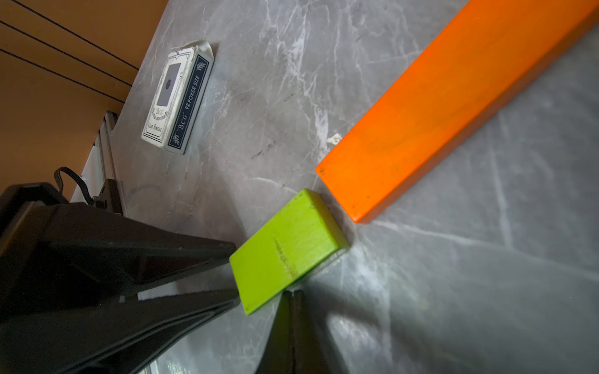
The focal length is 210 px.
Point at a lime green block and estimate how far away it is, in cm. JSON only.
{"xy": [300, 235], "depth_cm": 9.0}
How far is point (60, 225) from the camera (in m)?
0.092
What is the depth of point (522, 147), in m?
0.066
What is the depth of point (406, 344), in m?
0.073
